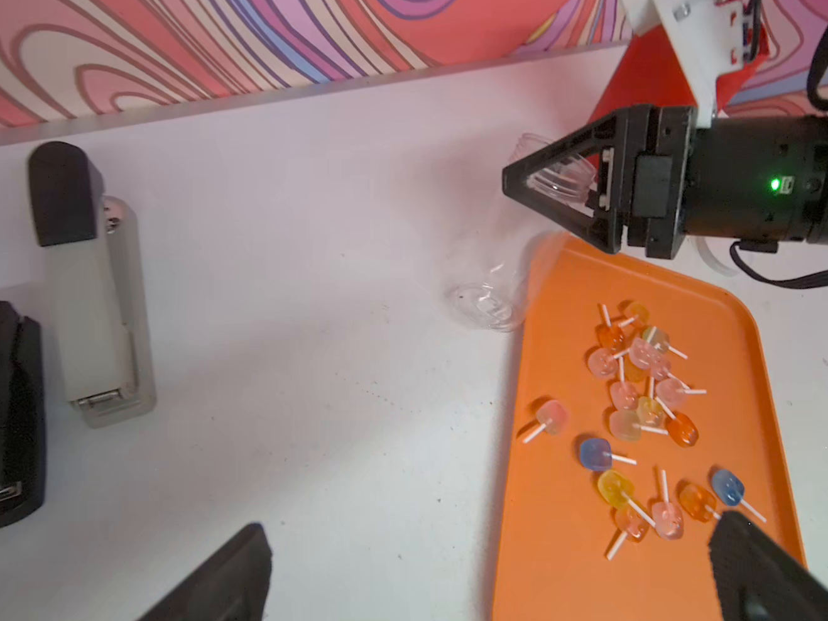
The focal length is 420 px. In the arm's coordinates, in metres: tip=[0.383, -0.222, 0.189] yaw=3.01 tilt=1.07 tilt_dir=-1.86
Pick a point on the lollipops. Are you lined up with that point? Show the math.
Lollipops: at (644, 409)
Spot straight below the gripper: (388, 579)
Offset right in the image ≈ 0.182 m
Offset up in the image ≈ 0.105 m
Image right, in the arm's axes = (cos(yaw), sin(yaw)) = (cos(3.01), sin(3.01)) = (-0.991, 0.131)
Image up, in the arm's axes = (-sin(yaw), cos(yaw)) = (-0.131, -0.991)
Move = offset right × image right + offset up × image up = 0.182 × (-0.991, 0.131) + 0.105 × (-0.131, -0.991) = (-0.194, -0.080) m
Goal = tip + move = (0.383, -0.222) + (-0.194, -0.080) = (0.189, -0.302) m
Length of the move = √((-0.194)² + (-0.080)²) = 0.210 m
Lined up (within 0.02 m)? 0.210 ≥ 0.02, so no
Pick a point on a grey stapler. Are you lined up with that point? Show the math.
Grey stapler: at (92, 329)
Spot straight below the gripper: (388, 579)
Offset right in the image ≈ -0.168 m
Offset up in the image ≈ 0.102 m
Image right, in the arm's axes = (cos(yaw), sin(yaw)) = (cos(3.01), sin(3.01)) = (-0.991, 0.131)
Image up, in the arm's axes = (-sin(yaw), cos(yaw)) = (-0.131, -0.991)
Move = offset right × image right + offset up × image up = -0.168 × (-0.991, 0.131) + 0.102 × (-0.131, -0.991) = (0.153, -0.123) m
Goal = tip + move = (0.383, -0.222) + (0.153, -0.123) = (0.536, -0.345) m
Length of the move = √(0.153² + (-0.123)²) = 0.196 m
Lined up (within 0.02 m)? 0.196 ≥ 0.02, so no
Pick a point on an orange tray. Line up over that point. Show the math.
Orange tray: at (617, 611)
Spot straight below the gripper: (388, 579)
Offset right in the image ≈ 0.138 m
Offset up in the image ≈ -0.014 m
Image right, in the arm's axes = (cos(yaw), sin(yaw)) = (cos(3.01), sin(3.01)) = (-0.991, 0.131)
Image up, in the arm's axes = (-sin(yaw), cos(yaw)) = (-0.131, -0.991)
Move = offset right × image right + offset up × image up = 0.138 × (-0.991, 0.131) + (-0.014) × (-0.131, -0.991) = (-0.135, 0.032) m
Goal = tip + move = (0.383, -0.222) + (-0.135, 0.032) = (0.248, -0.190) m
Length of the move = √((-0.135)² + 0.032²) = 0.139 m
Already lined up (within 0.02 m)? 0.139 ≥ 0.02, so no
